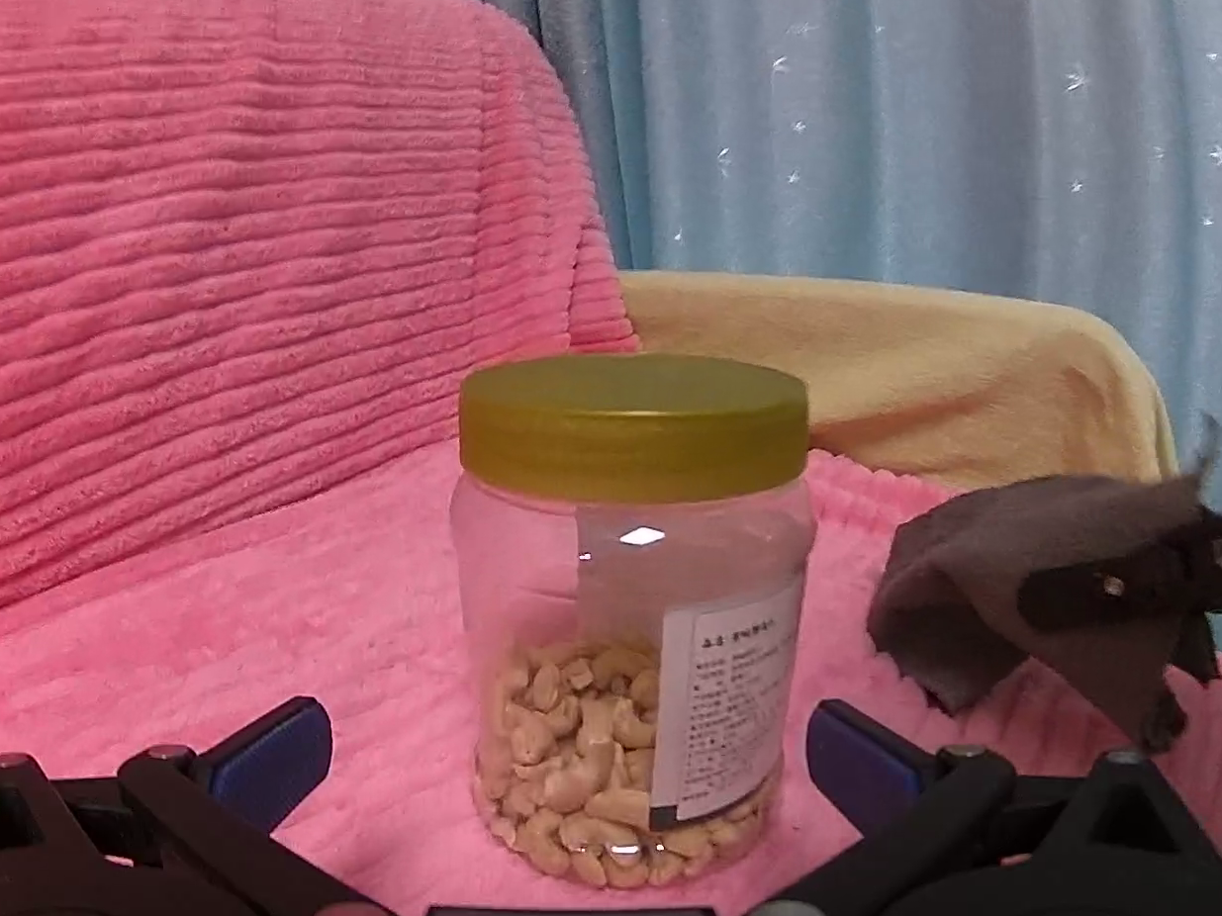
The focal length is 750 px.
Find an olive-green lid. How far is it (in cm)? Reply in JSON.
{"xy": [584, 425], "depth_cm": 16.9}
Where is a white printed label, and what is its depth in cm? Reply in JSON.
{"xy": [727, 654], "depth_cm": 19.2}
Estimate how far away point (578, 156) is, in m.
0.667
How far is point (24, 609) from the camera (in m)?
0.340
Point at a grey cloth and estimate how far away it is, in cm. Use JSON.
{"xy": [947, 618], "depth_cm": 28.2}
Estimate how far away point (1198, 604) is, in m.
0.156
